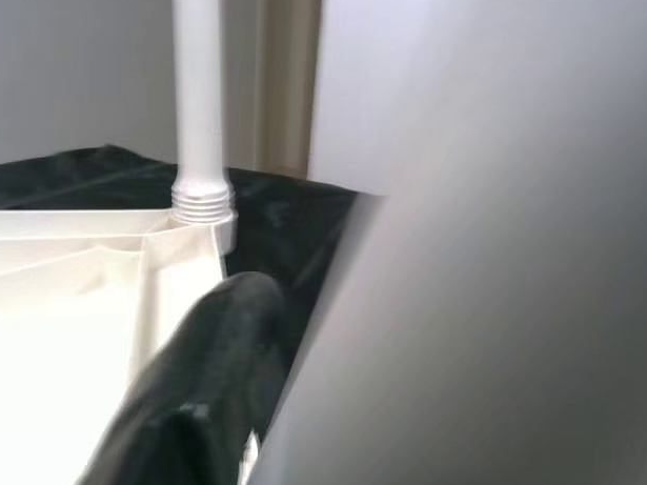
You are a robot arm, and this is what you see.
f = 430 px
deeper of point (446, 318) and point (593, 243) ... Point (446, 318).
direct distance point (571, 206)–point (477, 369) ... 54 millimetres.
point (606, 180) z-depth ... 111 millimetres.
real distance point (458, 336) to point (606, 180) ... 57 millimetres.
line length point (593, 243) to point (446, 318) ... 45 millimetres.
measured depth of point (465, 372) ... 112 millimetres.
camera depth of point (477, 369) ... 109 millimetres.
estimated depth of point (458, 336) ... 119 millimetres.
